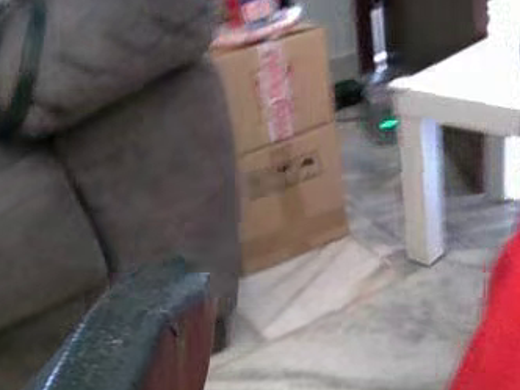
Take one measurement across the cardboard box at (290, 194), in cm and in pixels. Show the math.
Real span ≈ 22.0 cm
Edges: (286, 142), (296, 254)
Span in pixels = √((296 - 286)² + (254 - 142)²) = 112 px
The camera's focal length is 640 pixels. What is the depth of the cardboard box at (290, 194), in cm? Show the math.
Depth = focal length × real span / span in pixels = 640 × 22.0 / 112 = 125.7 cm
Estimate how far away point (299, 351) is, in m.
1.006
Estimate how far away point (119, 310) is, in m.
0.076
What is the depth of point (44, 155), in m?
0.768
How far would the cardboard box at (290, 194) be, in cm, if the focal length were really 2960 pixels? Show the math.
Depth = focal length × real span / span in pixels = 2960 × 22.0 / 112 = 581.4 cm
